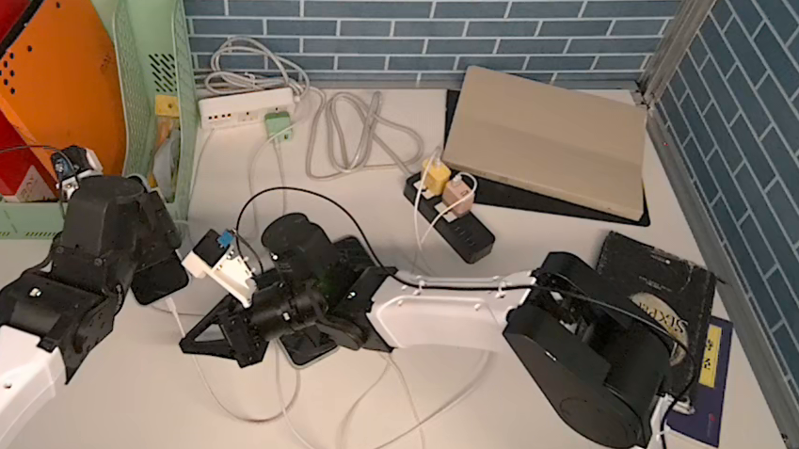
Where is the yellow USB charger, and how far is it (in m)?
(435, 175), 1.025 m
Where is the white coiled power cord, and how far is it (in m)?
(343, 128), 1.179 m
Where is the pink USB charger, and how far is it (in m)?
(458, 194), 1.000 m
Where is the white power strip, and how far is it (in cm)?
(239, 110), 114.9 cm
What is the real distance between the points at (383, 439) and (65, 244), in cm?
48.1
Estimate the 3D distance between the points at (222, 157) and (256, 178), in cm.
6.9
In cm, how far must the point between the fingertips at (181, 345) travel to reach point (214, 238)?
14.2
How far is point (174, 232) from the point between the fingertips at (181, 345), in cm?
16.3
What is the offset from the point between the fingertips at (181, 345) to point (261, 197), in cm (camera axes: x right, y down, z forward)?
9.4, -17.5, 1.5
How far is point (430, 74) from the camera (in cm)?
125.6
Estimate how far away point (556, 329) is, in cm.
52.2
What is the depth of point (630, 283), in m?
0.964
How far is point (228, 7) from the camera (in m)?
1.150
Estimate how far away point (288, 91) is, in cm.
116.8
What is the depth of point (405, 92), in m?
1.231
